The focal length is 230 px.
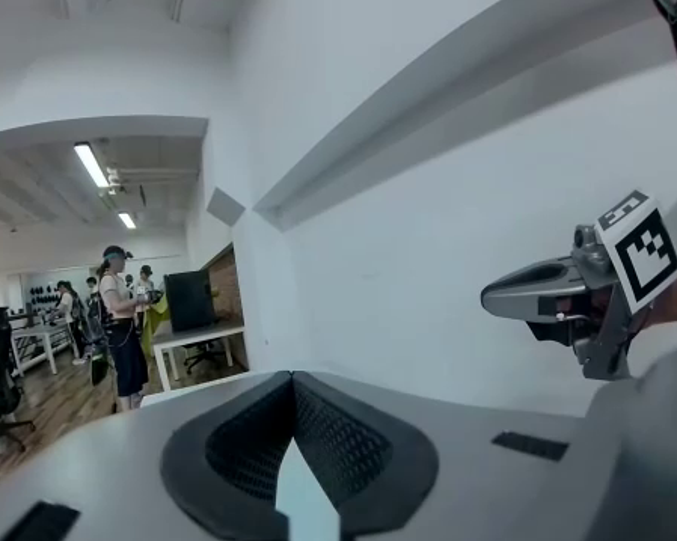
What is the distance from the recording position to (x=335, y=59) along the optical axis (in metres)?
0.52

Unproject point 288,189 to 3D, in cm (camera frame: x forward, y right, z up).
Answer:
(99.9, -22.3, 38.1)

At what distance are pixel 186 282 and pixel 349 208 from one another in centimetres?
155.2

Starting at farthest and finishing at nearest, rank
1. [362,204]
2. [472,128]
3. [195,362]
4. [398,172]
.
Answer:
[195,362] → [362,204] → [398,172] → [472,128]

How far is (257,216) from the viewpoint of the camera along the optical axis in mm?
1169

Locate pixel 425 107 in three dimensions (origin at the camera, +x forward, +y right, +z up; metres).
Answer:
(0.537, 0.254, 0.434)

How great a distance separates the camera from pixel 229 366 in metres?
2.60

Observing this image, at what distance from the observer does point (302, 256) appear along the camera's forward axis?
1.14 meters

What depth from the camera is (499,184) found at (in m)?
0.46

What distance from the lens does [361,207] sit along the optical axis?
2.596 ft

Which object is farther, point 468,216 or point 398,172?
point 398,172

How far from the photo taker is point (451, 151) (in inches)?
20.66

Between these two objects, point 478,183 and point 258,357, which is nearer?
point 478,183

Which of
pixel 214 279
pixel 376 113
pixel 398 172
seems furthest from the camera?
pixel 214 279

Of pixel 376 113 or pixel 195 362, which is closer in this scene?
pixel 376 113

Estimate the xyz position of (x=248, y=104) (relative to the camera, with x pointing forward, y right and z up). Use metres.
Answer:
(1.031, -0.472, 0.943)

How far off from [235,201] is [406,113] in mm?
924

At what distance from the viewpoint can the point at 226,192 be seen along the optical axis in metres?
1.07

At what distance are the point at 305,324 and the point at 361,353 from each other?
0.41 meters

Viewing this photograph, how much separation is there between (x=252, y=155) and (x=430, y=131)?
90.4 centimetres

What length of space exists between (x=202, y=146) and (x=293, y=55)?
998 mm

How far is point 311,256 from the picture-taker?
3.525ft

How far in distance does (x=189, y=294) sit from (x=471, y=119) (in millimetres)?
2036
